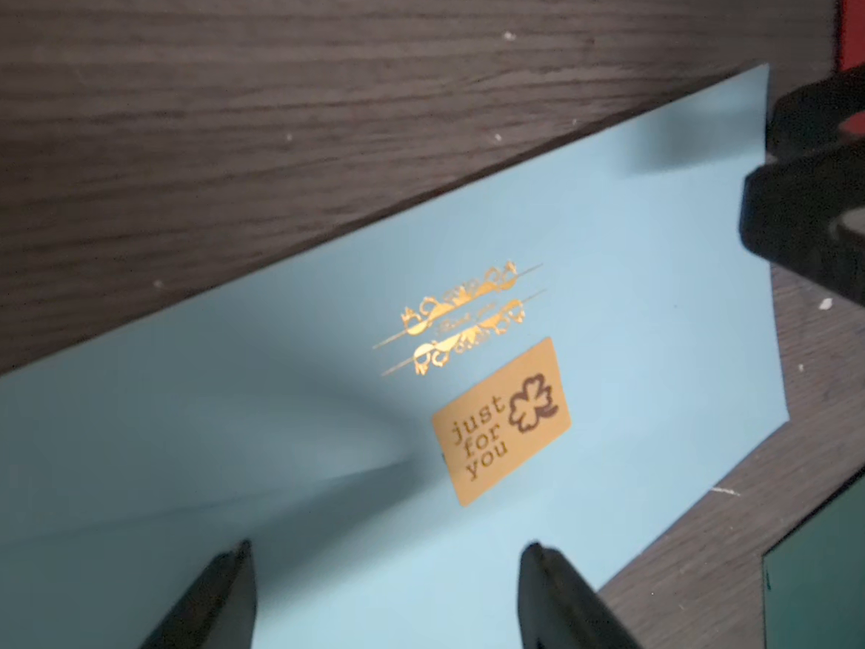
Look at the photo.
The light blue envelope located at 192,487 lies to the gripper's left.
Judging by eye, the light blue envelope located at 192,487 is 8.9 centimetres from the camera.
Aligning the fingers with the light blue envelope located at 192,487, as seen in the wrist camera, takes a vertical move of 2.0 centimetres up.
